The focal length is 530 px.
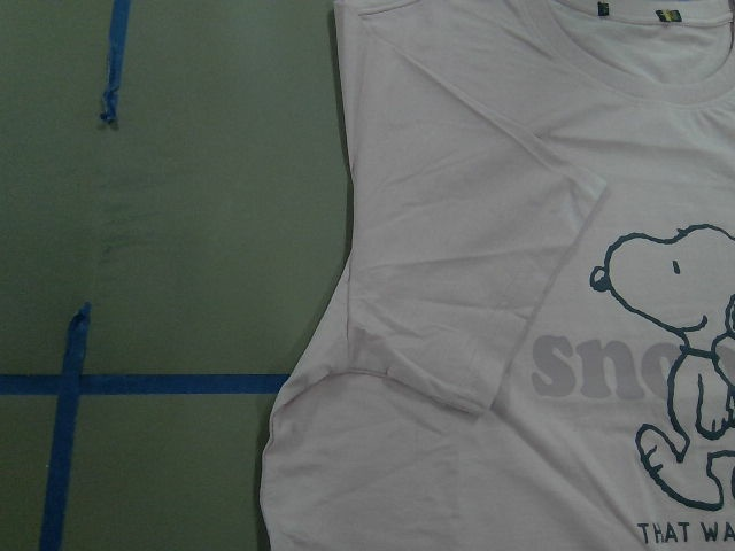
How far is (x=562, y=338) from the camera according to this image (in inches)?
12.28

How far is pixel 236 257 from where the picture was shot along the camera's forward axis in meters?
0.297

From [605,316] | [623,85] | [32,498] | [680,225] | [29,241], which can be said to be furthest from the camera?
[623,85]

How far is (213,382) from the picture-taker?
0.910 ft

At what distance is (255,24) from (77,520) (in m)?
0.298

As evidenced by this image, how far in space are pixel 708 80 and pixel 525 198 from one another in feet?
0.589

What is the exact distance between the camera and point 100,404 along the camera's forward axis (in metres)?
0.267

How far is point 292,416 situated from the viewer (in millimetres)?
277

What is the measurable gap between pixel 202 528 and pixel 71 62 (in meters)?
0.273

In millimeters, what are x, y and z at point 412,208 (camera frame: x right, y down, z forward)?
(27, -42, 321)

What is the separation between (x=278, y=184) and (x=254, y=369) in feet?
0.354

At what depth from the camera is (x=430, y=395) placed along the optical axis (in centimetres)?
28.9

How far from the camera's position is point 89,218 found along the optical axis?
0.292 meters

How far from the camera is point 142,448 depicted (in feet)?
0.867

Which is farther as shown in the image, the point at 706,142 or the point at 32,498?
the point at 706,142

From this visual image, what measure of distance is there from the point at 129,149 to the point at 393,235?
15.9 centimetres

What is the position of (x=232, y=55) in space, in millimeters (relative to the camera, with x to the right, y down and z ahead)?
(-84, -139, 332)

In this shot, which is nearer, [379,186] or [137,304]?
[137,304]

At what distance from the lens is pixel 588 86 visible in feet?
1.200

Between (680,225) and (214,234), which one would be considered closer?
(214,234)

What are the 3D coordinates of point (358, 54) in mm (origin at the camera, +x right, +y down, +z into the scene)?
(-6, -145, 345)

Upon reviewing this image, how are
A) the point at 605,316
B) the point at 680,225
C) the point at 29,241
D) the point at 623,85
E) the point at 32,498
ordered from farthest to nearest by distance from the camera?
the point at 623,85 > the point at 680,225 > the point at 605,316 > the point at 29,241 > the point at 32,498

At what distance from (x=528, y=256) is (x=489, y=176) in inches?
2.22
